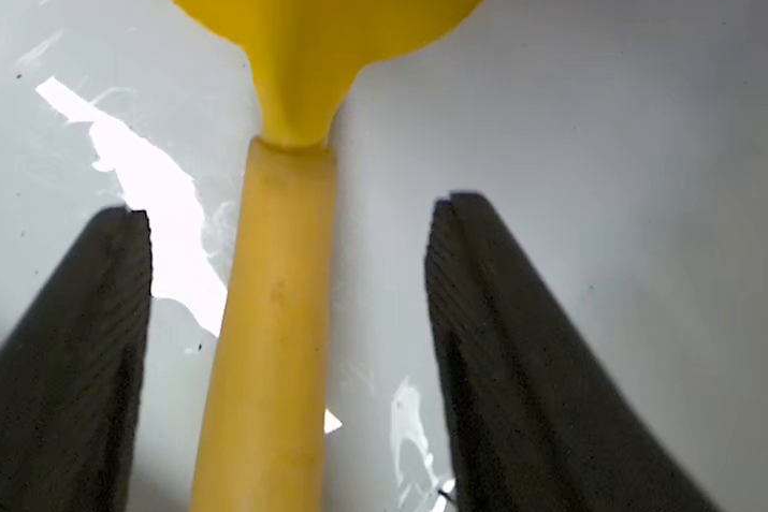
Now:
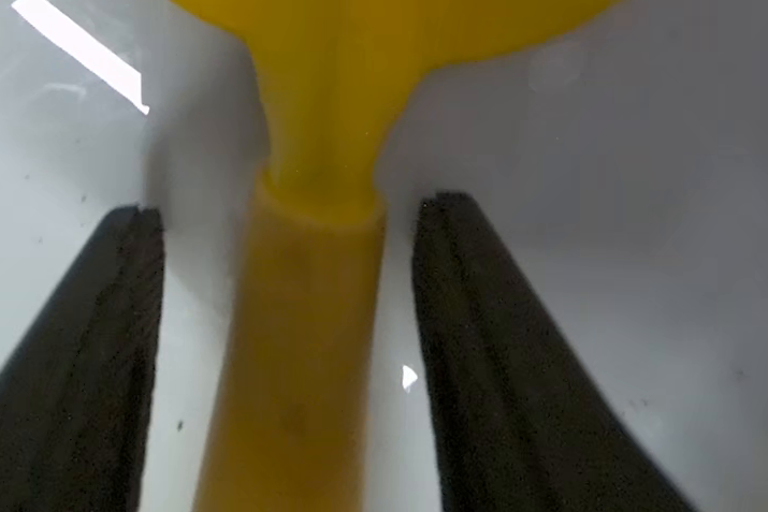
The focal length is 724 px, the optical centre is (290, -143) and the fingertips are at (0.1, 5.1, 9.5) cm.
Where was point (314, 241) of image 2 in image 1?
[289, 169]
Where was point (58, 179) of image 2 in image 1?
[117, 156]
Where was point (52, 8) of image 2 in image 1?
[114, 37]
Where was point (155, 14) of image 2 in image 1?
[182, 40]
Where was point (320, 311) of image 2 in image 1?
[289, 219]
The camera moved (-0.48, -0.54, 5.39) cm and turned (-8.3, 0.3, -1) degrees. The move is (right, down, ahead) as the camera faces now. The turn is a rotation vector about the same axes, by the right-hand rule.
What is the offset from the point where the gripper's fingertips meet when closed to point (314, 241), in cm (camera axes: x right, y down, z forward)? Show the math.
In image 1: (289, 169)
Lens distortion: small
With the camera's turn undone = (289, 169) rotated by (8.3, -0.3, 1) degrees = (281, 51)
Parallax in y = 51 - 241 = -190 px
Pixels from centre = 51 - (-143) = 194 px
Depth = (focal length * move down - pixels from centre * move ahead) / parallax = (724 * (-0.54) - 194 * 5.39) / (-190) = (-390.96 - 1045.66) / (-190) = -1436.62 / (-190) = 7.6 cm
Right of the camera ≈ 0.2 cm
Down from the camera ≈ 3.8 cm
Offset = (right, down, depth) - fingertips = (0.2, 3.8, 7.6) - (0.1, 5.1, 9.5) = (0.1, -1.3, -1.9) cm
If I closed now, would that point be between the fingertips? no
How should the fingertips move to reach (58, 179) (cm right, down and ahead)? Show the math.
In image 1: (117, 156)
Lens distortion: small
With the camera's turn undone = (117, 156) rotated by (8.3, -0.3, 1) degrees = (117, 37)
Parallax in y = 37 - 179 = -142 px
Pixels from centre = 37 - (-143) = 180 px
Depth = (focal length * move down - pixels from centre * move ahead) / parallax = (724 * (-0.54) - 180 * 5.39) / (-142) = (-390.96 - 970.2) / (-142) = -1361.16 / (-142) = 9.6 cm
Right of the camera ≈ -3.1 cm
Down from the camera ≈ 4.0 cm
Offset = (right, down, depth) - fingertips = (-3.1, 4.0, 9.6) - (0.1, 5.1, 9.5) = (-3.2, -1.1, 0.1) cm
If I closed now, would that point be between the fingertips? maybe
